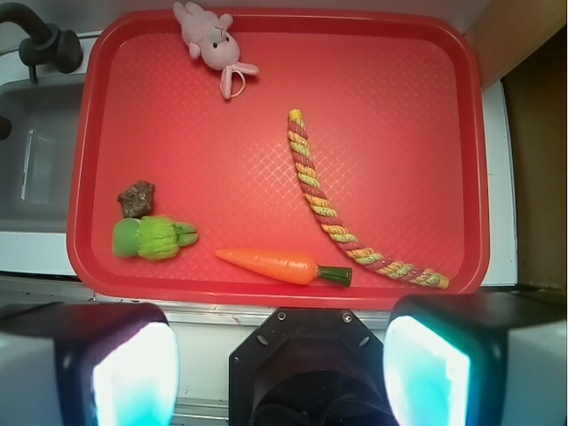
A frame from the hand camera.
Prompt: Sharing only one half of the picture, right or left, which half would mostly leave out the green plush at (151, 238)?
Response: right

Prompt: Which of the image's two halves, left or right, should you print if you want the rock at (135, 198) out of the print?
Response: right

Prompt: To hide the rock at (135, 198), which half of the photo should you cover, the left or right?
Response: left

